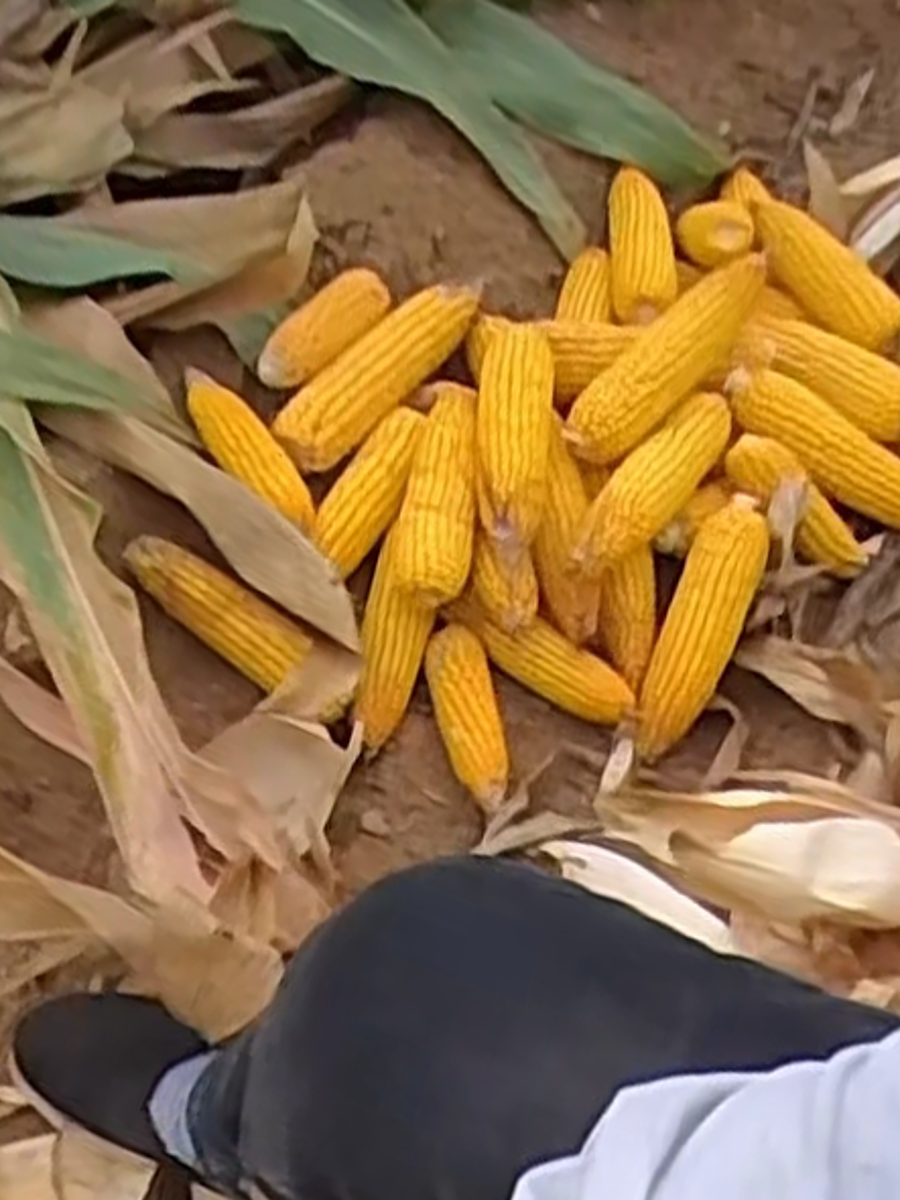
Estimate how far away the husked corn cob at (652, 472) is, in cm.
103.5
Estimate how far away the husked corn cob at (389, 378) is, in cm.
110.0
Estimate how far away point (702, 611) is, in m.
1.007
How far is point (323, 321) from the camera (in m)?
1.091
